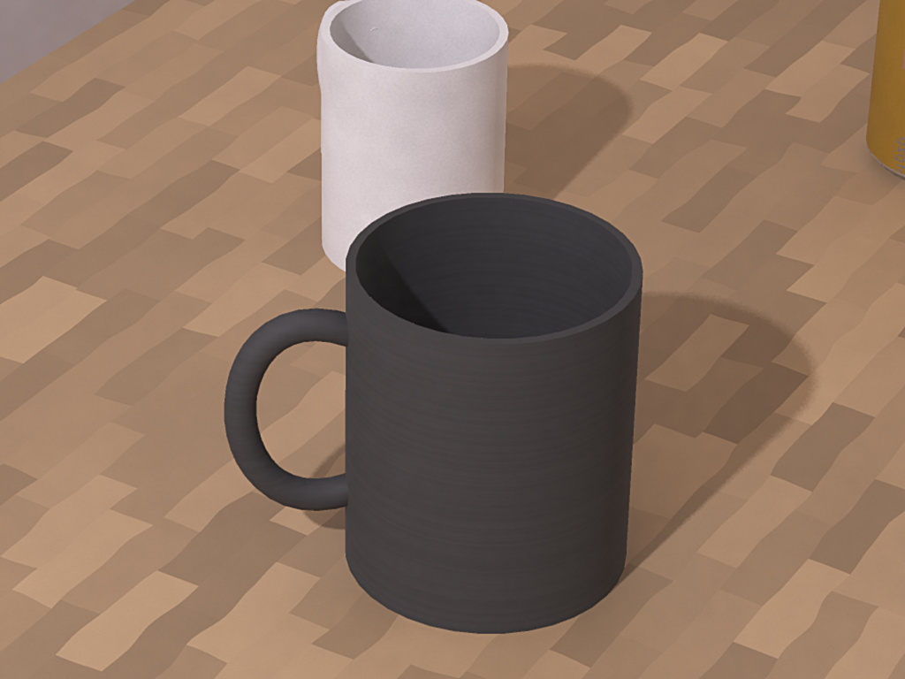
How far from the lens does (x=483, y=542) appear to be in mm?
919

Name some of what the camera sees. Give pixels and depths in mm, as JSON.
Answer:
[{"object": "mug", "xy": [473, 424], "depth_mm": 898}]

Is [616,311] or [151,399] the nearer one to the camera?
[616,311]

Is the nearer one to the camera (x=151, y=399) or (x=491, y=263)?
(x=491, y=263)

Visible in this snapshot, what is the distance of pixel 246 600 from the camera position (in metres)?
0.949

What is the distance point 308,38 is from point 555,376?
41.3 cm

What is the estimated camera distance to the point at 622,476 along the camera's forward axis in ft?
3.080

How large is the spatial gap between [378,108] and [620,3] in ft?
0.857

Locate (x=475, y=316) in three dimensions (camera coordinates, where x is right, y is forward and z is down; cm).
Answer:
(0.7, 97.7, -0.7)

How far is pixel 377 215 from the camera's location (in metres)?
1.095

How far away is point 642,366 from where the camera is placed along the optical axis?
3.499 ft

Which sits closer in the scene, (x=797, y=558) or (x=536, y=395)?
(x=536, y=395)

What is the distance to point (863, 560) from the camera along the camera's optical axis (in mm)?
973

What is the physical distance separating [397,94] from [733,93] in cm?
21.6

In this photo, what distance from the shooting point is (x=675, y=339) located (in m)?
1.082

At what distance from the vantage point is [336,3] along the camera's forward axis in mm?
1137

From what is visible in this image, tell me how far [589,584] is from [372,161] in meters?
0.208

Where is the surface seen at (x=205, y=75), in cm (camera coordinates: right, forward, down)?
(-9.9, 124.4, -10.5)
